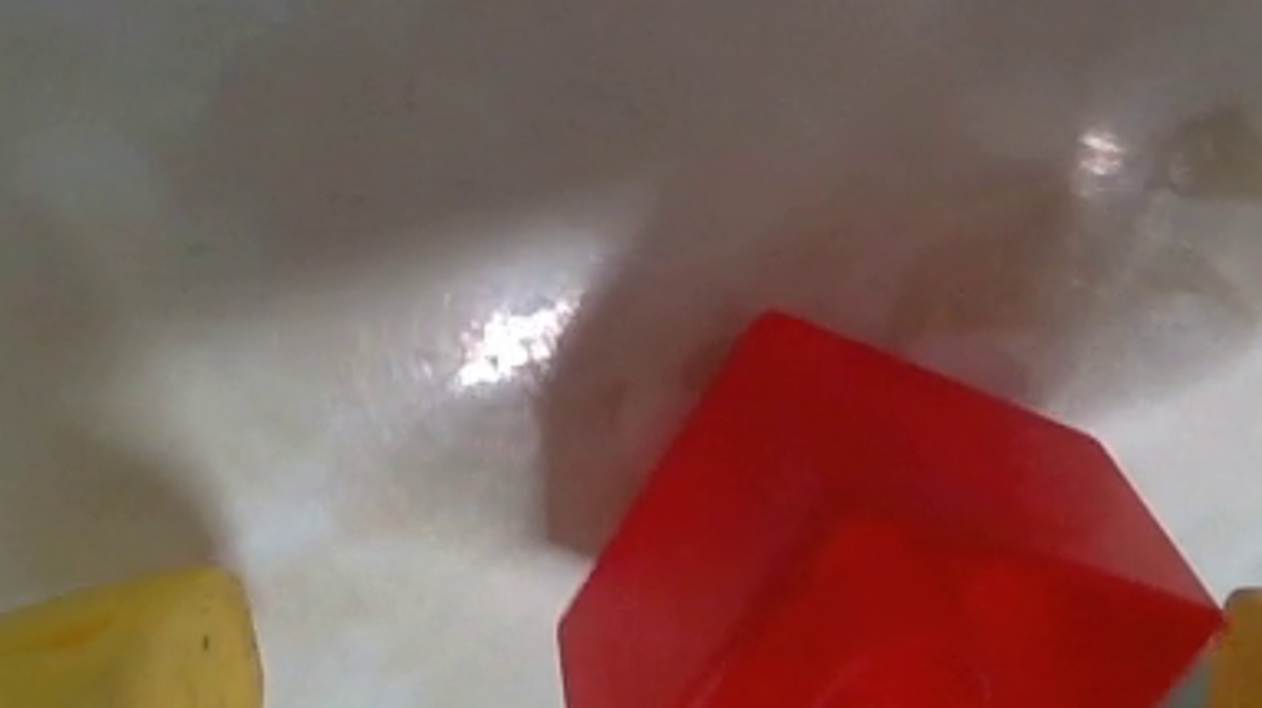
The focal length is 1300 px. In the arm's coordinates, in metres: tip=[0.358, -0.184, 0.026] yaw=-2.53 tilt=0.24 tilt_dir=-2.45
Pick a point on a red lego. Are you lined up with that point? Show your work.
Red lego: at (884, 614)
Going straight down, the gripper lands at: (737, 645)
Error right in the image ~ 0.006 m
Error up in the image ~ 0.013 m
Image right, in the arm's axes = (cos(yaw), sin(yaw)) = (cos(-2.53), sin(-2.53)) = (-0.819, -0.574)
Image up, in the arm's axes = (-sin(yaw), cos(yaw)) = (0.574, -0.819)
Move = error right * image right + error up * image up = 0.006 * (-0.819, -0.574) + 0.013 * (0.574, -0.819) = (0.003, -0.014) m
Goal = tip + move = (0.358, -0.184) + (0.003, -0.014) = (0.361, -0.198) m
Distance to move = sqrt(0.003**2 + (-0.014)**2) = 0.014 m
Lined up (within 0.02 m)? 0.014 < 0.02, so yes
